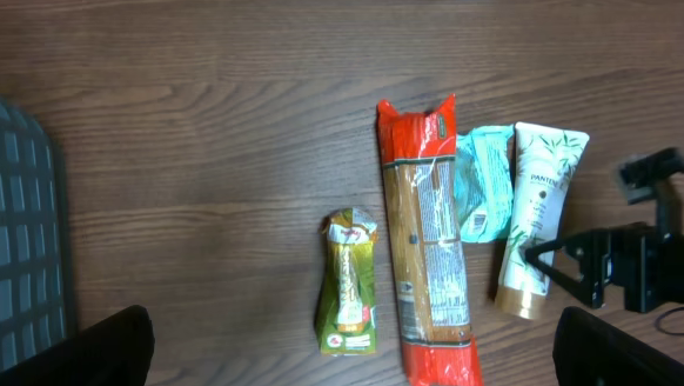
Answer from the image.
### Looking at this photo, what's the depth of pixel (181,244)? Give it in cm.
39

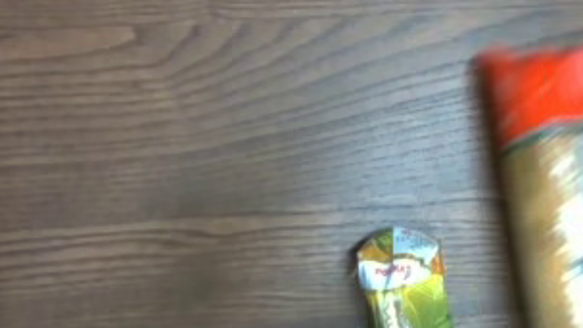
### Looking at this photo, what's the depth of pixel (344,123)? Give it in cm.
41

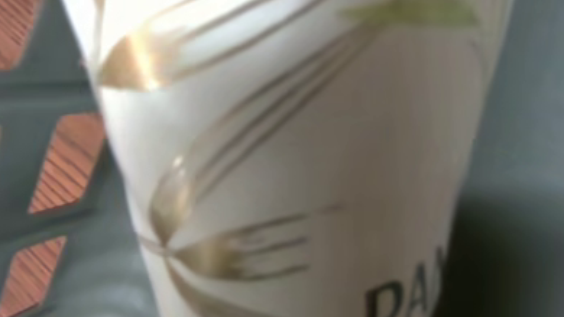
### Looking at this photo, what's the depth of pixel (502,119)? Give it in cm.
8

